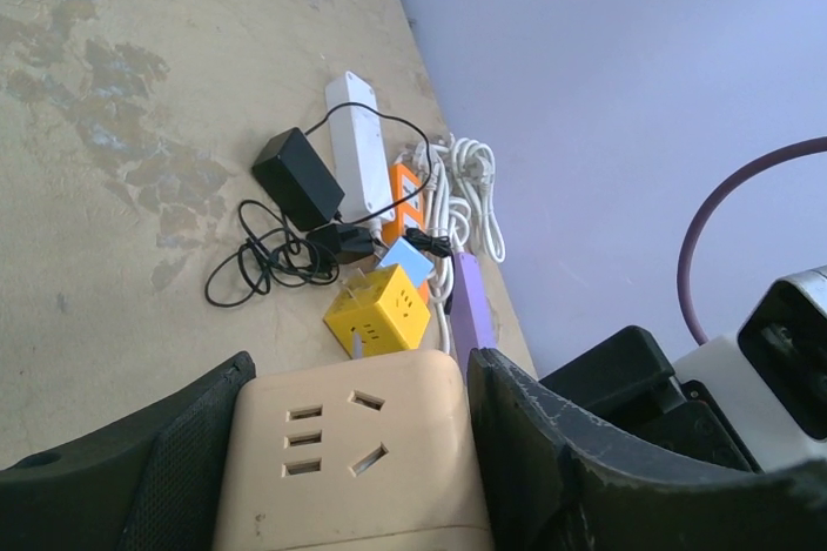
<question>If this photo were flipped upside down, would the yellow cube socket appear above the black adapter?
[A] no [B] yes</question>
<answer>B</answer>
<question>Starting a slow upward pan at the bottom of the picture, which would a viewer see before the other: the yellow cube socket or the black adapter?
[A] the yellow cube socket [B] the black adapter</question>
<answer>A</answer>
